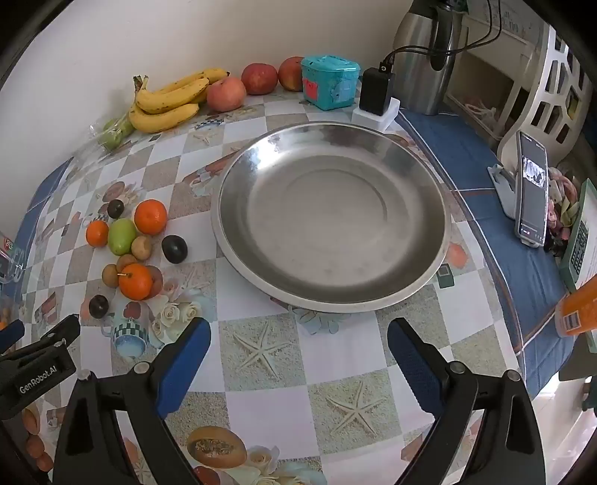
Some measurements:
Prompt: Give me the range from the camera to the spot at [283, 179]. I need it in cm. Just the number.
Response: 24.9

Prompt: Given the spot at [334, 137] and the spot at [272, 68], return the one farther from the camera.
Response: spot at [272, 68]

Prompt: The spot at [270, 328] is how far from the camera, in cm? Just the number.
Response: 17.9

